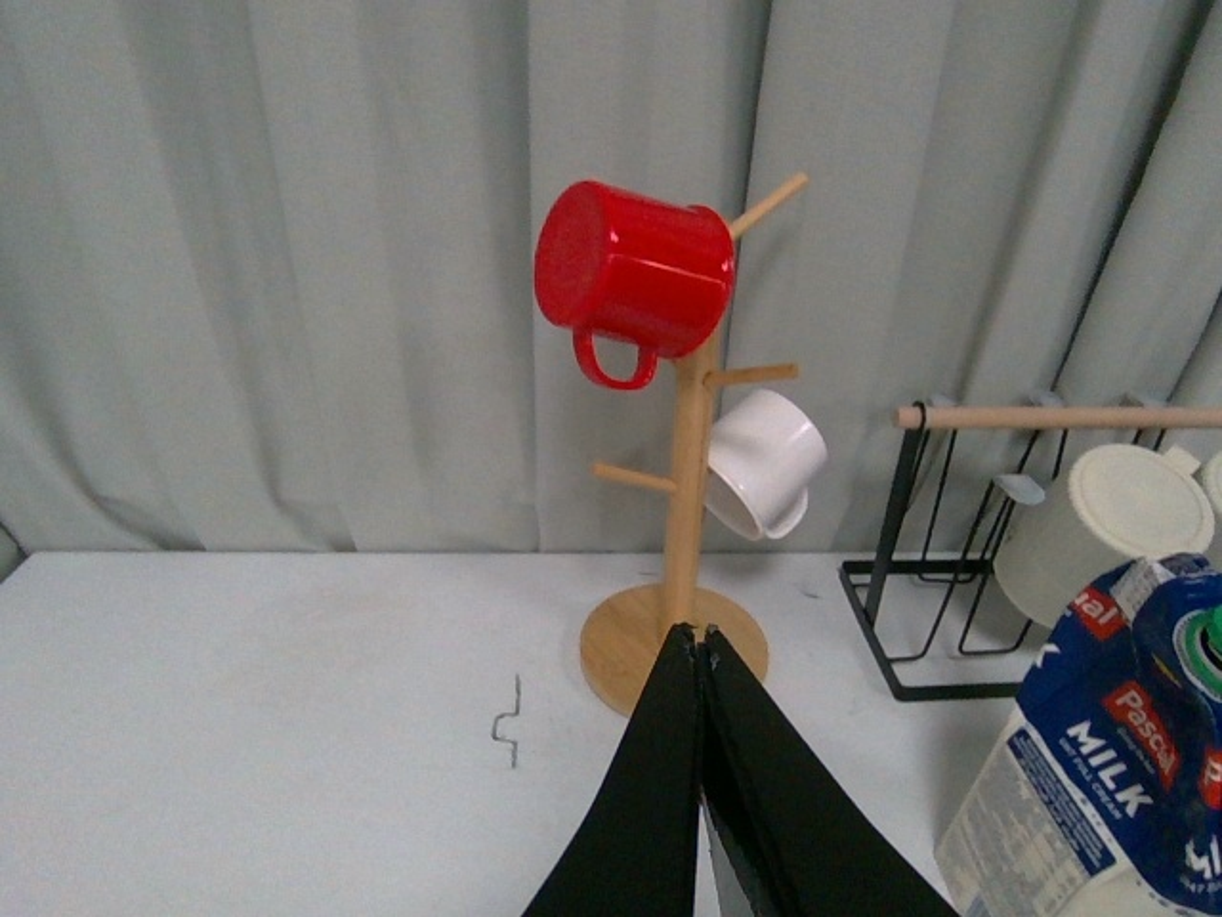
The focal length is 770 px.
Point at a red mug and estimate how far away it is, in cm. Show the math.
Location: (634, 268)
Endpoints: (535, 269), (725, 313)
Span in the image = √((725 - 535)² + (313 - 269)²) = 195 px
Physical span ≈ 9.1 cm
Depth = focal length × physical span / span in the image = 770 × 9.1 / 195 = 35.9 cm
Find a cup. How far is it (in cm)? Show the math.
Location: (766, 447)
Endpoints: (733, 530), (788, 400)
Span in the image = √((788 - 733)² + (530 - 400)²) = 141 px
Physical span ≈ 8.9 cm
Depth = focal length × physical span / span in the image = 770 × 8.9 / 141 = 48.6 cm
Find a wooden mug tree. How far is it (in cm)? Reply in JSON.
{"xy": [625, 629], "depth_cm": 52.2}
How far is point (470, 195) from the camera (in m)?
0.437
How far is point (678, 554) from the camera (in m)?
0.459
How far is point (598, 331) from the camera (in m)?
0.350
